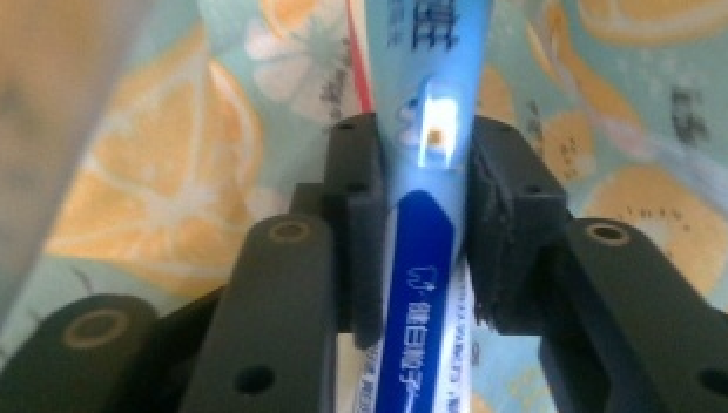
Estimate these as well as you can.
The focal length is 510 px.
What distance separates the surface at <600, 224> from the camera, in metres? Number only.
0.076
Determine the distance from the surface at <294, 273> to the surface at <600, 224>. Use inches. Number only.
1.8
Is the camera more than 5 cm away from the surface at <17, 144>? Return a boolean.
true
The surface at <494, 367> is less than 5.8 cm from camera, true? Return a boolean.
false
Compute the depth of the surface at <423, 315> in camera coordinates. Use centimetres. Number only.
8.7
